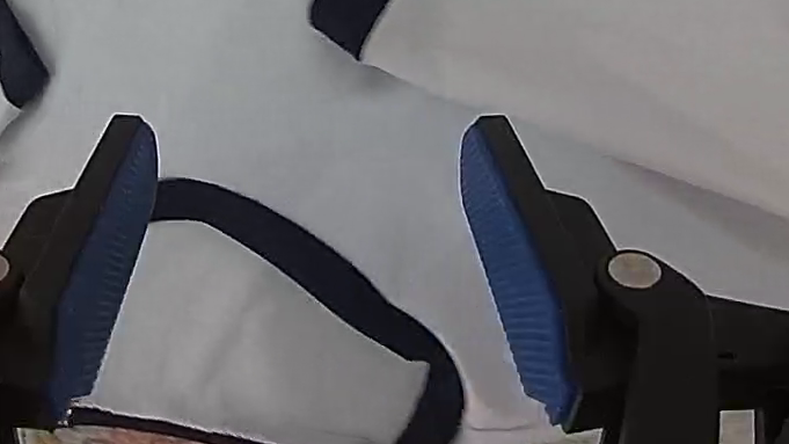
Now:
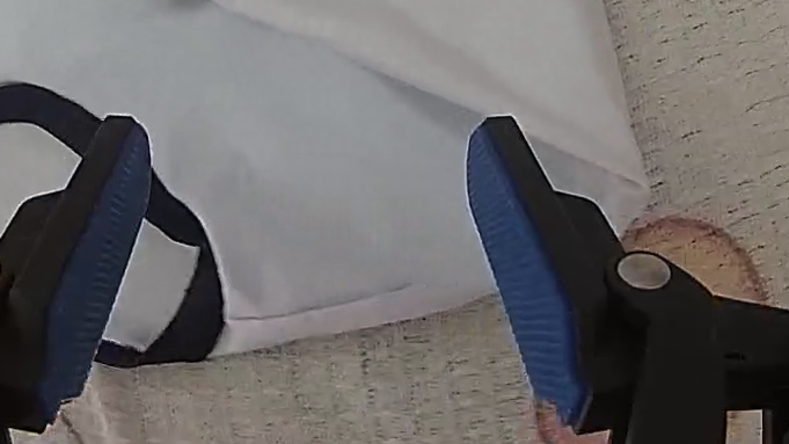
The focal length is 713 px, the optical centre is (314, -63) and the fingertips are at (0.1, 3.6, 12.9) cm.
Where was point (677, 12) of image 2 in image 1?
out of view
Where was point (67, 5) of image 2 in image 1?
[227, 87]
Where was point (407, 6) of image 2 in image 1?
[642, 82]
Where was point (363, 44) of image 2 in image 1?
[593, 125]
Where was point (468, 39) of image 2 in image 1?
[706, 112]
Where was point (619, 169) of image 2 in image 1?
out of view
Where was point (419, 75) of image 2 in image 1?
[659, 156]
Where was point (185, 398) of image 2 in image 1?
out of view
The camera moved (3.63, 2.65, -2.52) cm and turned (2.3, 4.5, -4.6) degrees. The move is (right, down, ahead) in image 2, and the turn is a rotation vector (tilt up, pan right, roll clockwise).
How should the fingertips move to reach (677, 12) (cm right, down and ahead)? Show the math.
Same point in image 1: out of view, so can't triangulate
Depth by eye ≈ 15.4 cm
Right of the camera ≈ 8.7 cm
Down from the camera ≈ 1.8 cm
Offset = (right, down, depth) − fingertips = (8.7, 1.8, 15.4) − (0.1, 3.6, 12.9) = (8.6, -1.8, 2.5) cm
Would closing now pinch that exact spot? no
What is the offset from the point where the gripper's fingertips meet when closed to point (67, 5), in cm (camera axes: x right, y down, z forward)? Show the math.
Same point in image 1: (227, 87)
Lens distortion: small
Without the rotation = (227, 87) rotated by (-2.3, -4.5, 4.6) degrees = (155, 109)
Disparity in y = 109 − 5 = 104 px
Pixels from centre = 109 − (-63) = 172 px
Depth = (focal length × move down − pixels from centre × move ahead) ÷ disparity = (713 × 2.65 − 172 × (-2.52)) ÷ 104 = (1889.45 − (-433.44)) ÷ 104 = 2322.89 ÷ 104 = 22.3 cm
Right of the camera ≈ -8.1 cm
Down from the camera ≈ 2.2 cm
Offset = (right, down, depth) − fingertips = (-8.1, 2.2, 22.3) − (0.1, 3.6, 12.9) = (-8.2, -1.4, 9.4) cm
Would closing now pinch that exact spot? no
